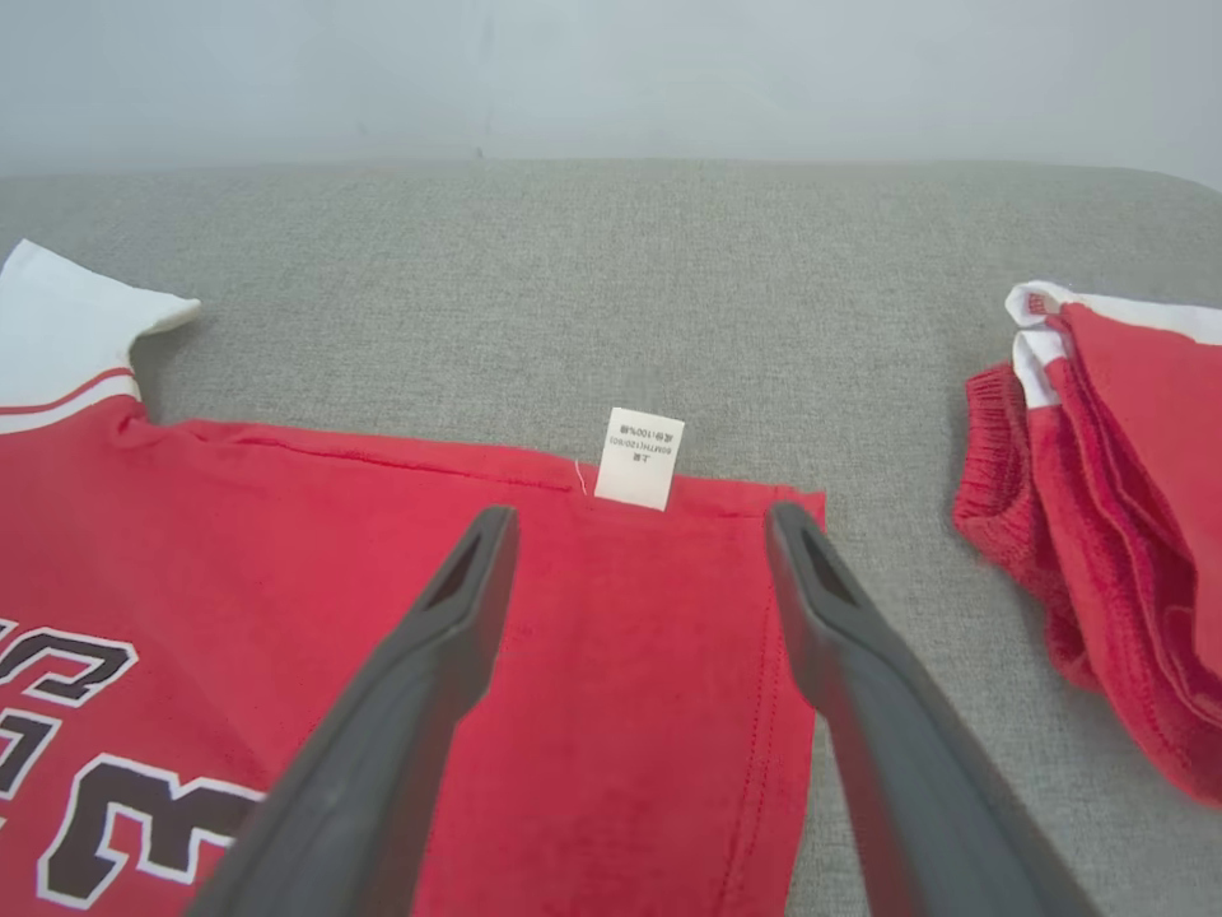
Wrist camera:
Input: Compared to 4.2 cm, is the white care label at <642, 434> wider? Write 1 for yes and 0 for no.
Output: 0
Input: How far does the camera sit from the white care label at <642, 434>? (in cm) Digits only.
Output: 21.5
